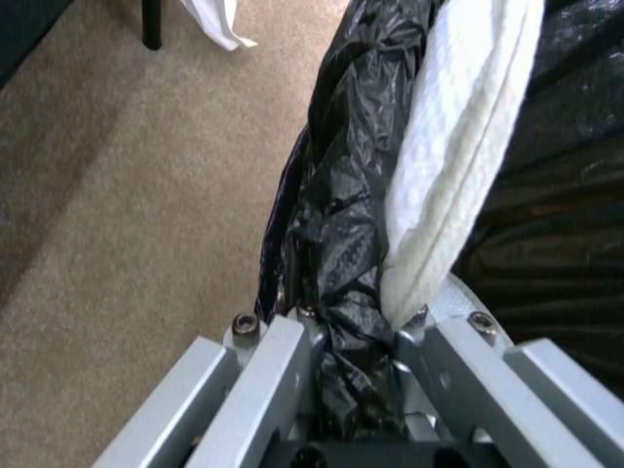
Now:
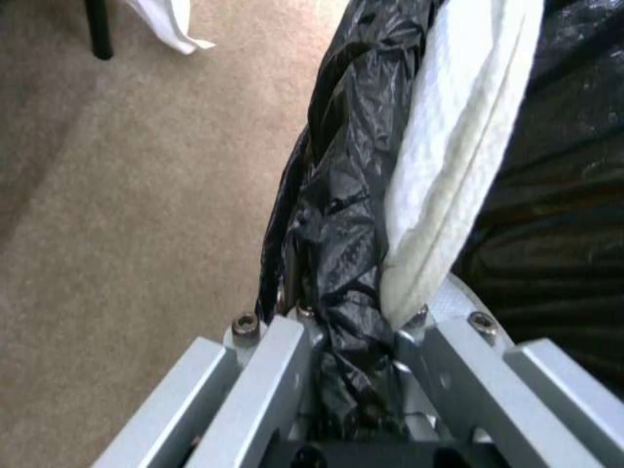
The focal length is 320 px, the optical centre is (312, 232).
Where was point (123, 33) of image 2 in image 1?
[171, 25]
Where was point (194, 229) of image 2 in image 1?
[231, 222]
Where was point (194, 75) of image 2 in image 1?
[235, 72]
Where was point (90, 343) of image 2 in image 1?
[131, 321]
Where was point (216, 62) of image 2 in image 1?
[257, 61]
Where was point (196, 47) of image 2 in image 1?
[240, 44]
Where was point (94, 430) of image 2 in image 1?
[132, 406]
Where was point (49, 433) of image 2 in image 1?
[91, 403]
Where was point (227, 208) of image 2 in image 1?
[262, 205]
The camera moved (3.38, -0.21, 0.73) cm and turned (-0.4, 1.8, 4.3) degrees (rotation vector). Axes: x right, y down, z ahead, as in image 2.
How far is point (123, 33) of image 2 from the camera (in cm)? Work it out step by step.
Same point in image 1: (171, 25)
Lens distortion: small, but non-square pixels can throw off triangulation
Estimated depth ≈ 48.9 cm
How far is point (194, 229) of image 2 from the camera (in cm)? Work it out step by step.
Same point in image 1: (231, 222)
Lens distortion: small
With the camera's turn undone = (231, 222) rotated by (0.4, -1.8, -4.3) degrees = (220, 226)
Disparity in x = 220 − 194 = 26 px
Pixels from centre = 220 − 312 = -92 px
Depth = (focal length × move right − pixels from centre × move ahead) / disparity = (320 × 3.38 − (-92) × 0.73) / 26 = (1081.6 − (-67.16)) / 26 = 1148.76 / 26 = 44.2 cm
